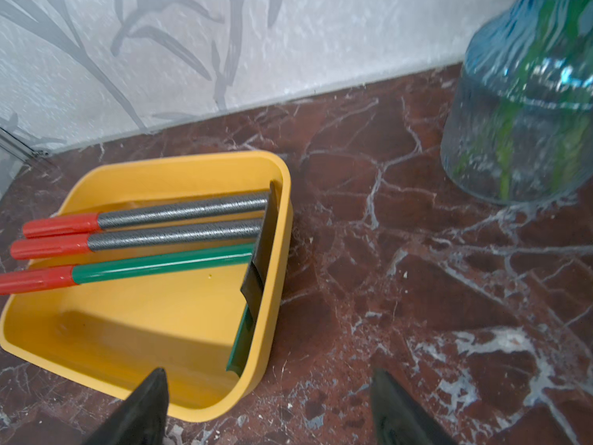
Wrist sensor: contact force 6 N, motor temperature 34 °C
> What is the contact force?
The contact force is 6 N.
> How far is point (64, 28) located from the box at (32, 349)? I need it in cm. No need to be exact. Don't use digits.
forty-six centimetres
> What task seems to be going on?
Probably handling the yellow tray or its contents
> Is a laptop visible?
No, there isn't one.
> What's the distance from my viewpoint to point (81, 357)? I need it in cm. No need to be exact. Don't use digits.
twenty-nine centimetres
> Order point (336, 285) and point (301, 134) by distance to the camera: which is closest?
point (336, 285)
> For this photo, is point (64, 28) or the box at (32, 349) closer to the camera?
the box at (32, 349)
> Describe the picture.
A yellow tray holding red-ended grey and green rods sits on a dark reddish-brown marbled surface, with a clear bluish vase of green stems to the right and a pale patterned wall behind.
